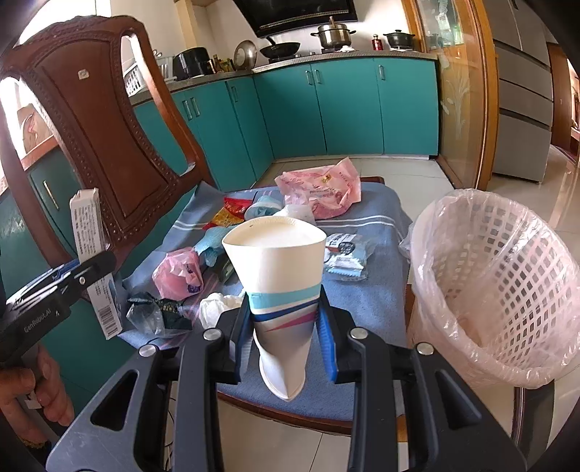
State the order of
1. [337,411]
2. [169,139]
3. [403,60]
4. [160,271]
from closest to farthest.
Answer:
[337,411] < [160,271] < [169,139] < [403,60]

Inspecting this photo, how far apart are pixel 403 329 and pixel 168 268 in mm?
288

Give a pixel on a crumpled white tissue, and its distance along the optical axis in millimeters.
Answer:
(214, 309), 206 millimeters

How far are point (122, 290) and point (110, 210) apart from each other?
13.1cm

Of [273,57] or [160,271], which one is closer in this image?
[160,271]

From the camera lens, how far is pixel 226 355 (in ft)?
0.223

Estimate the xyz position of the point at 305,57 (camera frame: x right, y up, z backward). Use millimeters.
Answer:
(119, 1146, -1092)

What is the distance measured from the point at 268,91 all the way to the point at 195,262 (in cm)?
148.0

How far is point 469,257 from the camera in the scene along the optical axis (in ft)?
0.927

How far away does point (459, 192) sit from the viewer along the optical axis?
0.242 metres

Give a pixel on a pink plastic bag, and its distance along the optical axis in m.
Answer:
(319,192), 0.341 m

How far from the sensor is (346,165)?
0.346 meters

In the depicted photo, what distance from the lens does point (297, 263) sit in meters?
0.089

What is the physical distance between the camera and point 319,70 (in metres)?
1.149

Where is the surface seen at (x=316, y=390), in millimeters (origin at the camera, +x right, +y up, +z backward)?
(25, -134, -159)

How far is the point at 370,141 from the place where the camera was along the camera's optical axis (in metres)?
1.391

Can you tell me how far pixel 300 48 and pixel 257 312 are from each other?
6.391 ft

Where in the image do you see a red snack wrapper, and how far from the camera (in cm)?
[228, 214], 39.6 cm

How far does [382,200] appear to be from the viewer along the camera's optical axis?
0.343 meters

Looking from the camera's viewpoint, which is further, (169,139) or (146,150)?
(169,139)

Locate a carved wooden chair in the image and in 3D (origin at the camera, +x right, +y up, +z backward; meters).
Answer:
(109, 145), at (-0.313, 0.158, -0.274)
